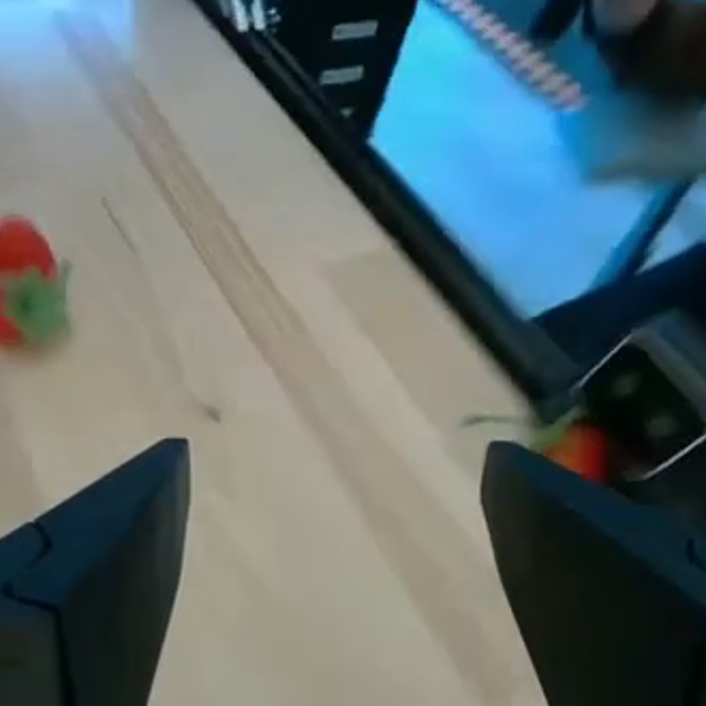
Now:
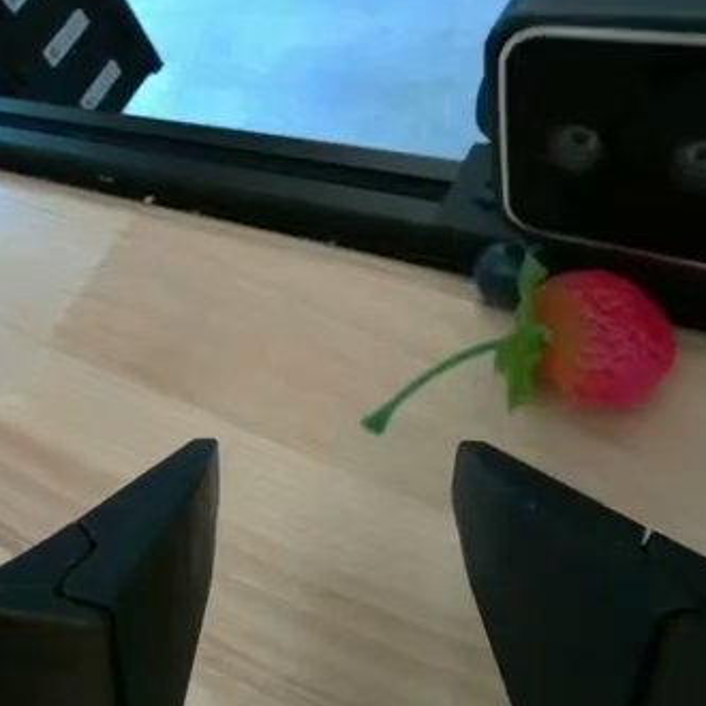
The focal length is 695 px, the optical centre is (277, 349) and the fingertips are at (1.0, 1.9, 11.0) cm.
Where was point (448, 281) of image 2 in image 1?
[524, 397]
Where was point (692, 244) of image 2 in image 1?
[634, 452]
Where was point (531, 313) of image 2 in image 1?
[562, 429]
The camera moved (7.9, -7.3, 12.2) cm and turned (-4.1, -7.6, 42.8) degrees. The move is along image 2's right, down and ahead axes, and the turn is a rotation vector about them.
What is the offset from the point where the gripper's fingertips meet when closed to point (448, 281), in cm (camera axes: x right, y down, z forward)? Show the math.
Match in image 1: (524, 397)
Lens distortion: small
With the camera's turn undone = (524, 397) rotated by (4.1, 7.6, -42.8) degrees = (573, 127)
Parallax in y = 127 - 281 = -154 px
Pixels from centre = 127 - 349 = -222 px
Depth = (focal length * move down - pixels from centre * move ahead) / parallax = (695 * (-7.3) - (-222) * 12.2) / (-154) = (-5073.5 - (-2708.4)) / (-154) = -2365.1 / (-154) = 15.4 cm
Right of the camera = (x - centre x) * depth / focal length = (448 - 277) * 15.4 / 695 = 3.8 cm
Down from the camera = (y - centre y) * depth / focal length = (281 - 349) * 15.4 / 695 = -1.5 cm
From the fingertips = (right, down, depth) - fingertips = (3.8, -1.5, 15.4) - (1.0, 1.9, 11.0) = (2.8, -3.4, 4.4) cm
Would the fingertips close on that exact spot? no
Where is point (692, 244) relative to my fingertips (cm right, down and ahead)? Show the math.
Match in image 1: (634, 452)
Lens distortion: small
With the camera's turn undone = (634, 452) rotated by (4.1, 7.6, -42.8) degrees = (708, 85)
Parallax in y = 85 - 244 = -159 px
Pixels from centre = 85 - 349 = -264 px
Depth = (focal length * move down - pixels from centre * move ahead) / parallax = (695 * (-7.3) - (-264) * 12.2) / (-159) = (-5073.5 - (-3220.8)) / (-159) = -1852.7 / (-159) = 11.7 cm
Right of the camera = (x - centre x) * depth / focal length = (692 - 277) * 11.7 / 695 = 7.0 cm
Down from the camera = (y - centre y) * depth / focal length = (244 - 349) * 11.7 / 695 = -1.8 cm
From the fingertips = (right, down, depth) - fingertips = (7.0, -1.8, 11.7) - (1.0, 1.9, 11.0) = (6.0, -3.7, 0.7) cm
Would the fingertips close on that exact spot? no
